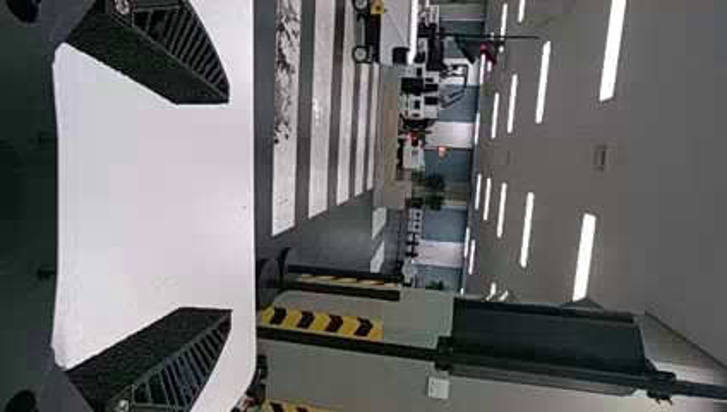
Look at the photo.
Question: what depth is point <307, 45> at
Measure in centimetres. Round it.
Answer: 287 cm.

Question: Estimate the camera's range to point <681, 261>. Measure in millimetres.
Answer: 2399 mm.

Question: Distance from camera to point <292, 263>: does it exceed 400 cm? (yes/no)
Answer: No.

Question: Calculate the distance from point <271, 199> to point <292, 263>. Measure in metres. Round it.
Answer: 0.63 m.

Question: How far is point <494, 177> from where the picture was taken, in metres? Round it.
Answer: 9.59 m.

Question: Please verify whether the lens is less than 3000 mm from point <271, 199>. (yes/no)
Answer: Yes.

